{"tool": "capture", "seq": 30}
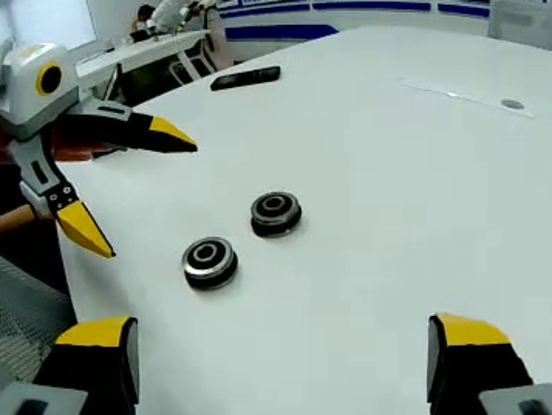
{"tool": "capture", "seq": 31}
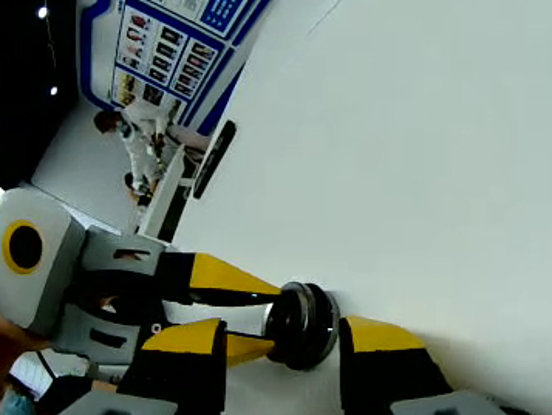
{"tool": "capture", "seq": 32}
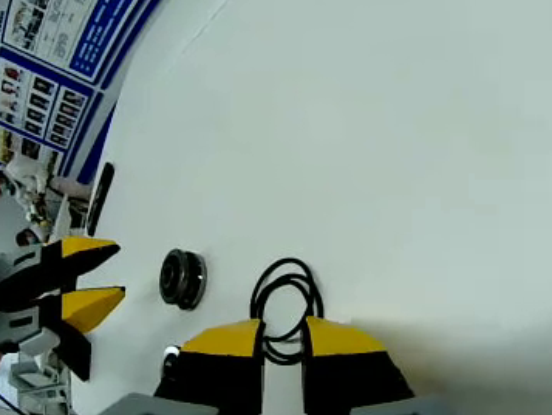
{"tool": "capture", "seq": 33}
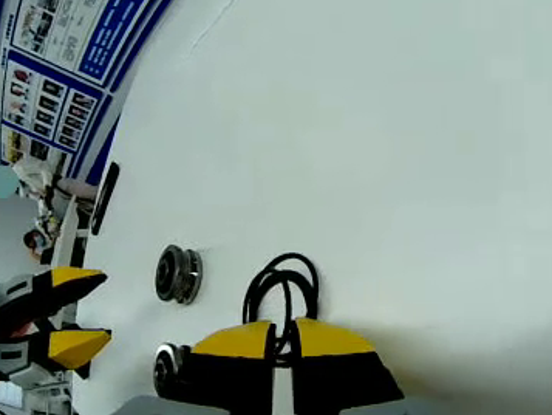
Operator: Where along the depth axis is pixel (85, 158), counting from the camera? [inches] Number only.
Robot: 123.9
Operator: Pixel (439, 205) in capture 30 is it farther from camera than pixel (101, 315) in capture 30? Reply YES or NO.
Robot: YES.
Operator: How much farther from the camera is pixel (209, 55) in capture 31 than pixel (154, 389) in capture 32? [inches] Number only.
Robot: 95.9
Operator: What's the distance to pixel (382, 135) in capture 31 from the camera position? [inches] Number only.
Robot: 6.9
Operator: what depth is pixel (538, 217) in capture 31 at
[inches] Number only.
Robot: 3.1
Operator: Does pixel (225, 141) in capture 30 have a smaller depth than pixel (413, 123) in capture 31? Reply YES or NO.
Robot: NO.
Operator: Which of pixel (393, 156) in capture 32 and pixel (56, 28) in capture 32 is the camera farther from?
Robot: pixel (56, 28) in capture 32
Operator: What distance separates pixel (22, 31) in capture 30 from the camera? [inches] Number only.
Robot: 103.6
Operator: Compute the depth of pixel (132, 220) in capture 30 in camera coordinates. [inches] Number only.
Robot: 13.2
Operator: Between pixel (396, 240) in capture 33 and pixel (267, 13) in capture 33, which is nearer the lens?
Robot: pixel (396, 240) in capture 33
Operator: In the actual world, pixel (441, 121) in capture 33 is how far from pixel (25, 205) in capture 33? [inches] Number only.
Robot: 182.3
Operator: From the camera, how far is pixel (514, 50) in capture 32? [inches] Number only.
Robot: 3.8
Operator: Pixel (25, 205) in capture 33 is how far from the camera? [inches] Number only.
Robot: 131.9
